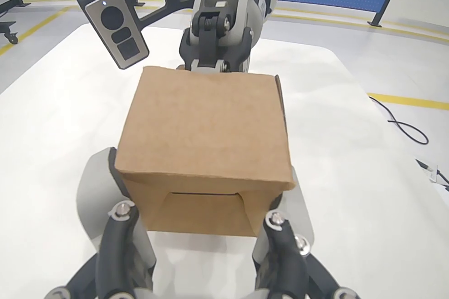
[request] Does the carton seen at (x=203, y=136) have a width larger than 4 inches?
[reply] No
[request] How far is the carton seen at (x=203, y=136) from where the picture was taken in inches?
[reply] ~4.1 inches
